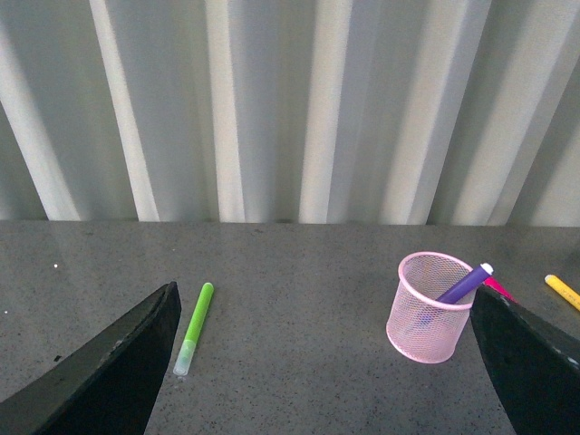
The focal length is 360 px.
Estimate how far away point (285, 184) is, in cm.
66.5
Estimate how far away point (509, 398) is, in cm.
8.4
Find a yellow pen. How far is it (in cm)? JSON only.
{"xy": [553, 280], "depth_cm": 54.1}
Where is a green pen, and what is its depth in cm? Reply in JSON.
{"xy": [188, 348], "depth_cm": 40.1}
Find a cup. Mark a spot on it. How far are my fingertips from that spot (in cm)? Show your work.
Where the fingertips would meet: pixel (321, 299), depth ≈ 10.2 cm
Cup: pixel (423, 325), depth ≈ 38.2 cm
Forward = object depth - fingertip depth = 38.2 - 10.2 = 28.0 cm
Right of the fingertips ≈ 13.3 cm
Down from the fingertips ≈ 8.8 cm
Straight-line distance = √(forward² + right² + down²) = √(28.0² + 13.3² + 8.8²) = 32.2 cm
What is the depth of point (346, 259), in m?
0.576
